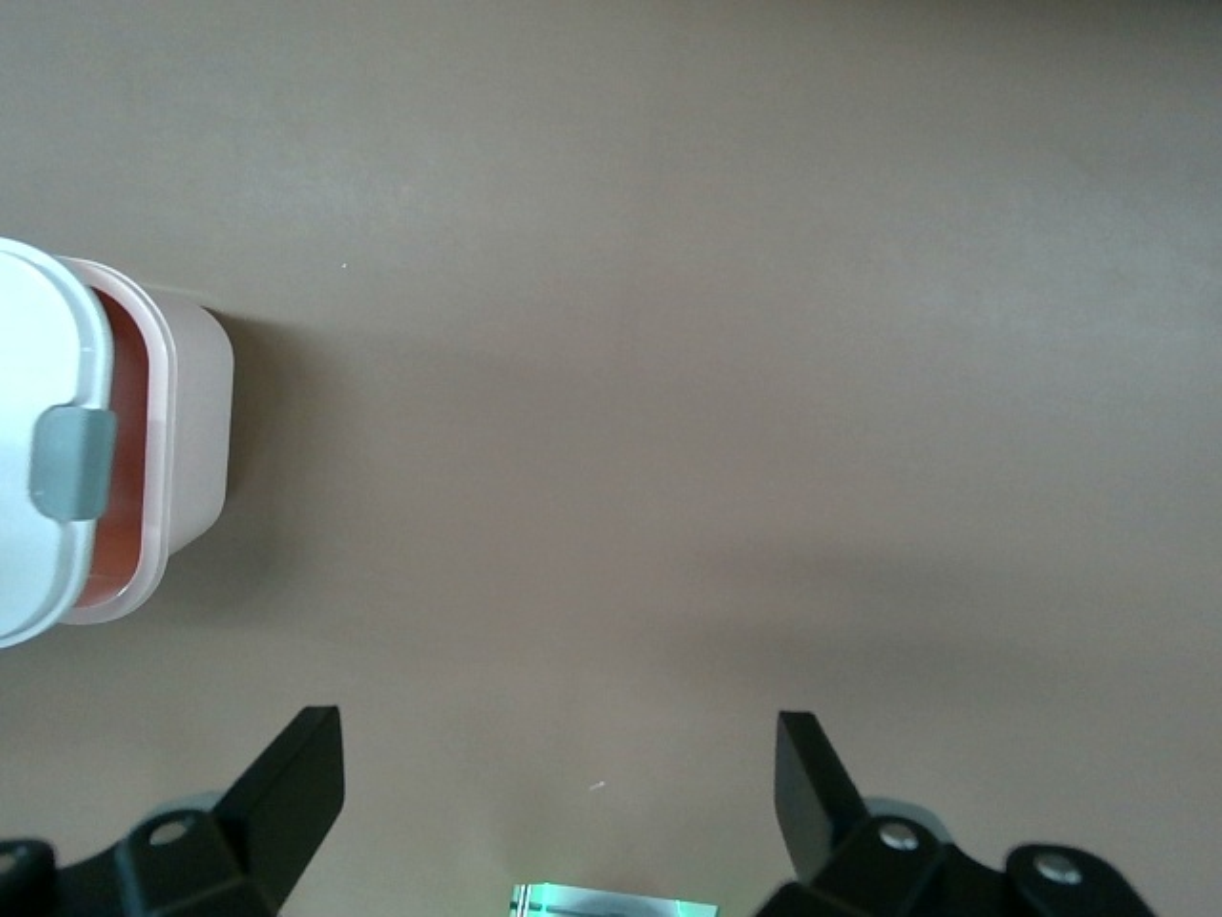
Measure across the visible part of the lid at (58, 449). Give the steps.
True span: about 22.0 cm
Opposite edges: (58, 262), (58, 618)
Apparent span = 618 - 262 = 356 px
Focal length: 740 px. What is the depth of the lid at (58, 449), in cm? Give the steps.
Depth = focal length * true span / apparent span = 740 * 22.0 / 356 = 45.7 cm
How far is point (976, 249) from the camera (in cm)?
58.8
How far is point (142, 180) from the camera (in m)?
0.573
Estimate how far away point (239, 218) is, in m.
0.579
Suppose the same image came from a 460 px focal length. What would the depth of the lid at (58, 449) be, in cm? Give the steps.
Depth = focal length * true span / apparent span = 460 * 22.0 / 356 = 28.4 cm
